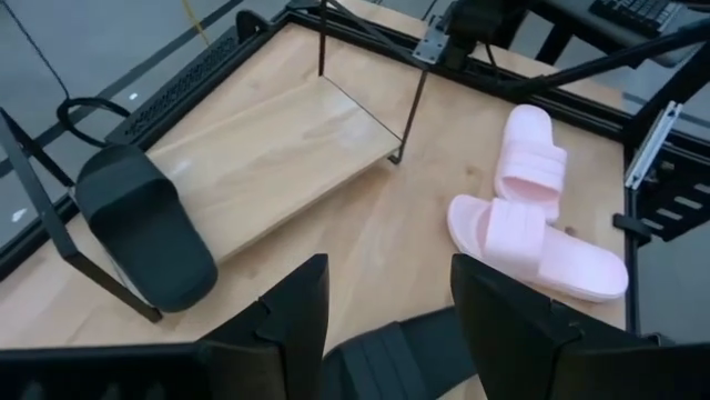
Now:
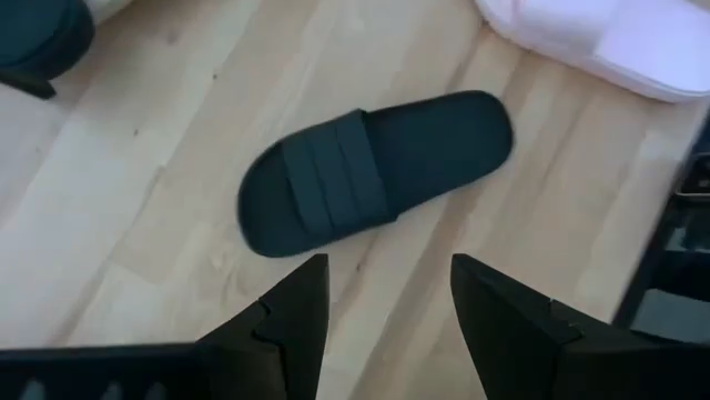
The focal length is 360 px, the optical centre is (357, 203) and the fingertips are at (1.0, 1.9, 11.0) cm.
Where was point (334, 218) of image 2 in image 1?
out of view
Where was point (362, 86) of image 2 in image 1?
[388, 304]
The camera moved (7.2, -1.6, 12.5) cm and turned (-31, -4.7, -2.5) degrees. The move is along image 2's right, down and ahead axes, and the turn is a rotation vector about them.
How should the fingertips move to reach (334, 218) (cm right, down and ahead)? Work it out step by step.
Same point in image 1: out of view, so can't triangulate
Depth ≈ 27.9 cm
Right of the camera = (x - centre x) · depth / focal length = (334 - 357) · 27.9 / 360 = -1.8 cm
Down from the camera = (y - centre y) · depth / focal length = (218 - 203) · 27.9 / 360 = 1.2 cm
From the fingertips = (right, down, depth) - fingertips = (-1.8, 1.2, 27.9) - (1.0, 1.9, 11.0) = (-2.8, -0.7, 16.9) cm
Is that point where the fingertips would close? no
